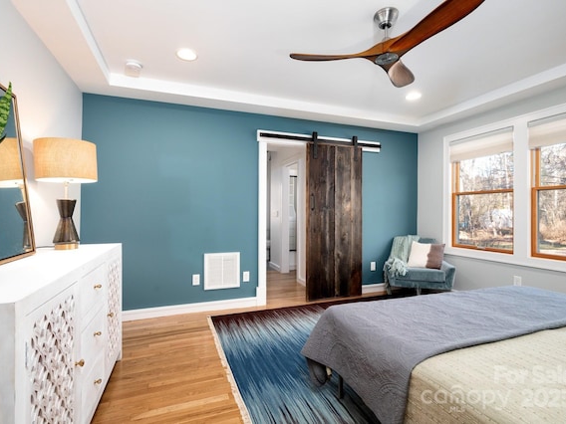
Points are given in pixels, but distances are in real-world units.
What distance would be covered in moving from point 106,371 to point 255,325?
1355 mm

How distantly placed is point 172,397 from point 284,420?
72cm

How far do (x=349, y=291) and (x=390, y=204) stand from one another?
1434 mm

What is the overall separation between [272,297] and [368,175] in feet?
7.23

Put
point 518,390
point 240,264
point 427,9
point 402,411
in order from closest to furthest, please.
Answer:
point 518,390
point 402,411
point 427,9
point 240,264

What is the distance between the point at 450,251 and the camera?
3.88 meters

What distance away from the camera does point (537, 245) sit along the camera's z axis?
302cm

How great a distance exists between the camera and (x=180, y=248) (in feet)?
10.2

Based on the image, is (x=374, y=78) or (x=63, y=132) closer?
(x=63, y=132)

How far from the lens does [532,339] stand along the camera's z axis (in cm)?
128

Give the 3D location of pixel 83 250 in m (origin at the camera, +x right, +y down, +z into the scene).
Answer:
(-1.29, 0.25, 1.76)

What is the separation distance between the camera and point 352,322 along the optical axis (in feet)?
5.00

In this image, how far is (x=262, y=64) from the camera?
2511 mm

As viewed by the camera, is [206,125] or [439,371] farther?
[206,125]

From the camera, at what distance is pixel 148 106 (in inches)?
118

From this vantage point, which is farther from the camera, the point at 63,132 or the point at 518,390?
the point at 63,132

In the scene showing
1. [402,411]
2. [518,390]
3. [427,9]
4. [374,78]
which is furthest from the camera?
[374,78]

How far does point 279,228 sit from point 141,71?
3.59 metres

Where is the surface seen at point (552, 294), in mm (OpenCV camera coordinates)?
(1849, 565, 1939)

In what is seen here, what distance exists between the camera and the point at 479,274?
354 centimetres

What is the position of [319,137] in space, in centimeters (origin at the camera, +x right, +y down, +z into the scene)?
(48, -100, 373)

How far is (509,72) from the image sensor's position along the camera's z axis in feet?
8.79

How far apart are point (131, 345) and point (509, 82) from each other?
4.42 meters
